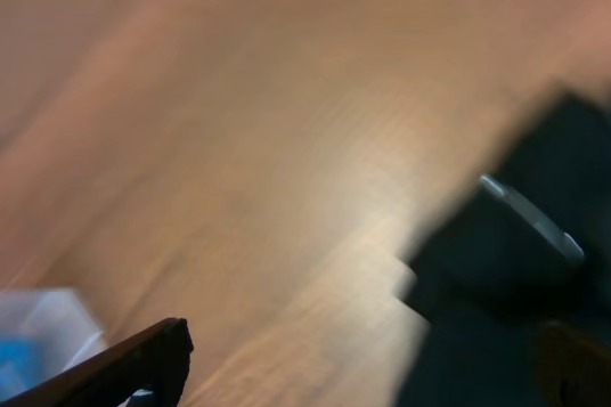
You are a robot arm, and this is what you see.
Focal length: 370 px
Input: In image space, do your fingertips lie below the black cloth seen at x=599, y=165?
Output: Yes.
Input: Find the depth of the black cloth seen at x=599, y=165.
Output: 300 mm.
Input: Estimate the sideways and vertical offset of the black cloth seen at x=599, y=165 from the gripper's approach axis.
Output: 193 mm right and 25 mm down.
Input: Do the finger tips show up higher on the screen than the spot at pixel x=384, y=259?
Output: No.
